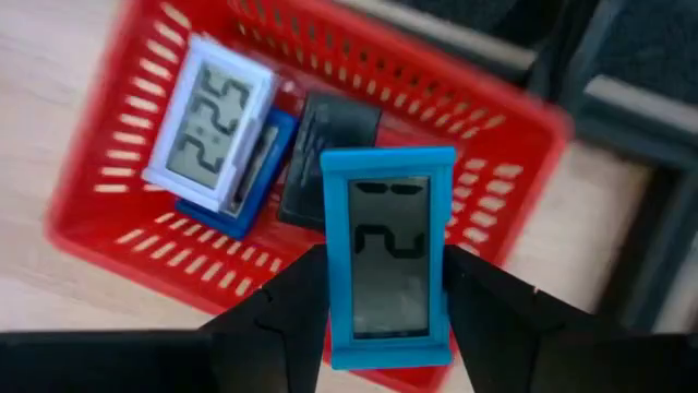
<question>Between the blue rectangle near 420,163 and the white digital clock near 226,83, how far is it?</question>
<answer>8.8 centimeters.</answer>
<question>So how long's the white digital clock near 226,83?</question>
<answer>6.1 centimeters.</answer>
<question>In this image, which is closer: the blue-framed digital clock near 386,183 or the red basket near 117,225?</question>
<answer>The blue-framed digital clock.</answer>
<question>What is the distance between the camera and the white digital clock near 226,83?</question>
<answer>13.8 centimeters.</answer>
